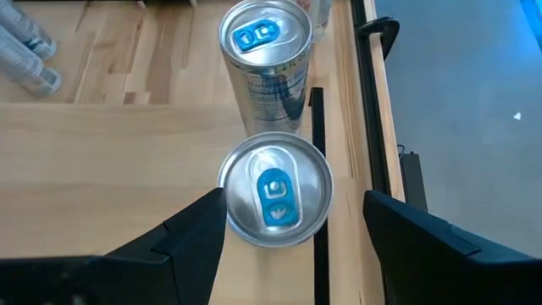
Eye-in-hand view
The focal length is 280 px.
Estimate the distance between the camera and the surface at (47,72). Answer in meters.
0.452 m
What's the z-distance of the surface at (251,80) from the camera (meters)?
0.158 m
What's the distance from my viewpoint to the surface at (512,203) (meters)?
1.219 m
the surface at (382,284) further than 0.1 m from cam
Yes
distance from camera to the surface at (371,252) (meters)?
0.371 m
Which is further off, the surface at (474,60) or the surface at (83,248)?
The surface at (474,60)
